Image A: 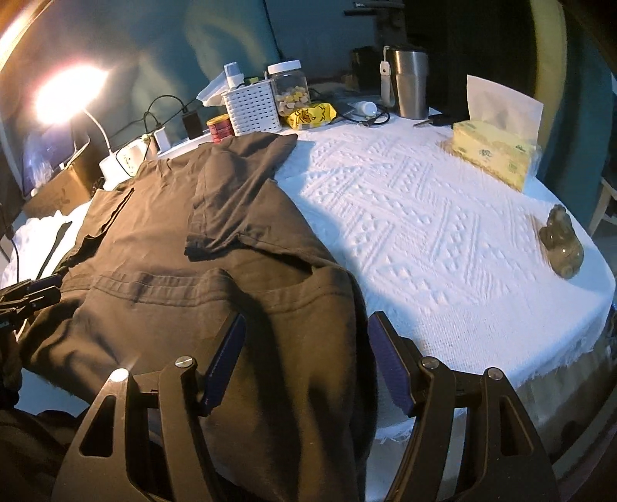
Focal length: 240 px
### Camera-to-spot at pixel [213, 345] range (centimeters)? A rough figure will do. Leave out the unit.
8

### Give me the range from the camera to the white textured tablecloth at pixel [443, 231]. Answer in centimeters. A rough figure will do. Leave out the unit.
19

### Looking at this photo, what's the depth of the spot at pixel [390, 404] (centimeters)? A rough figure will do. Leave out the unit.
11

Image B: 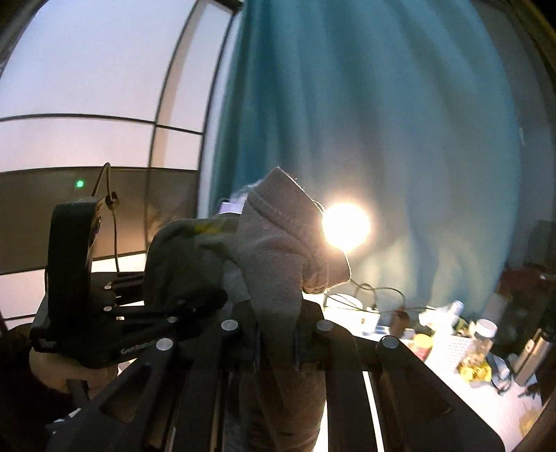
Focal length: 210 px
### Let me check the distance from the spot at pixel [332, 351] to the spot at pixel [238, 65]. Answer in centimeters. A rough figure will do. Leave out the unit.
83

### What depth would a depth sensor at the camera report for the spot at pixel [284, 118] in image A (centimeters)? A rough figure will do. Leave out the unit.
44

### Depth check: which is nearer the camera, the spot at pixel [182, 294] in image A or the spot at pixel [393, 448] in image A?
spot at pixel [393, 448] in image A

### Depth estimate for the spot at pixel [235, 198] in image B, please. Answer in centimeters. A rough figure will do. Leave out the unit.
62

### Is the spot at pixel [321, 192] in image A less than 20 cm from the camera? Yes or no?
no

